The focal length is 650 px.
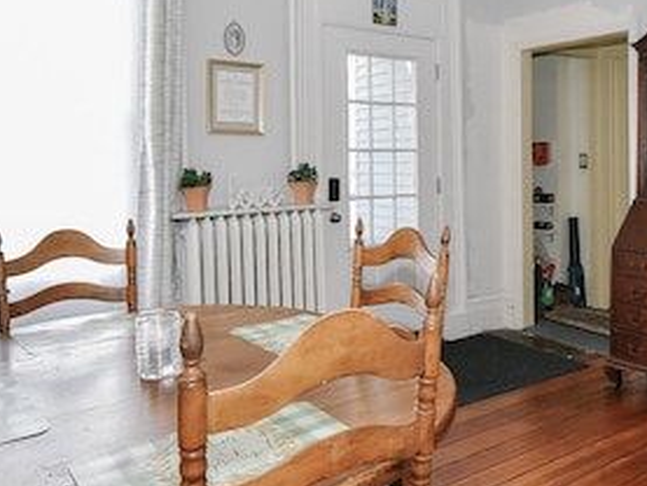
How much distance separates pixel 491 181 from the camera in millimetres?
4633

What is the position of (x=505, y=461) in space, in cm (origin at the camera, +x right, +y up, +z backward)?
(78, -90, -277)

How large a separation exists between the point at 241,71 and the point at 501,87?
79.6 inches

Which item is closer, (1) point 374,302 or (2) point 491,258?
(1) point 374,302

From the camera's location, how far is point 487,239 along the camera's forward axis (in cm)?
464

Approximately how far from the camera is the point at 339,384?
1.62 metres

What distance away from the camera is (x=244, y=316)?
7.34 feet

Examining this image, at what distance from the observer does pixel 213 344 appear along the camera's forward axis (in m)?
1.93

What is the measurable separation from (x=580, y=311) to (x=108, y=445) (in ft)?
15.3

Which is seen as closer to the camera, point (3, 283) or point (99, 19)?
point (3, 283)

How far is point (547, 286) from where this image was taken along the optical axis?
5293 millimetres

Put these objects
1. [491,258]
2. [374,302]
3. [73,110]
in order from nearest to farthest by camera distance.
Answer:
1. [374,302]
2. [73,110]
3. [491,258]

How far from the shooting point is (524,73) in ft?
14.6

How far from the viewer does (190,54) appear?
3418 mm

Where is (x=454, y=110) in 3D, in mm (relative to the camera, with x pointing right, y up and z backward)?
(923, 923, -4343)

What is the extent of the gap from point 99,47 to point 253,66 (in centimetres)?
79

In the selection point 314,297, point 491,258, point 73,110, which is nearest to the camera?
point 73,110

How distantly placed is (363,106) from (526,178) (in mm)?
1417

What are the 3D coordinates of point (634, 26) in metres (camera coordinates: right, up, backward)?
(1.91, 1.32, -3.62)

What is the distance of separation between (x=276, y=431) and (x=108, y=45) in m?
2.43

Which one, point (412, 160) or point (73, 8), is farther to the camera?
point (412, 160)

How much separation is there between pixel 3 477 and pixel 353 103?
123 inches

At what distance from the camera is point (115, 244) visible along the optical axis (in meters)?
3.34
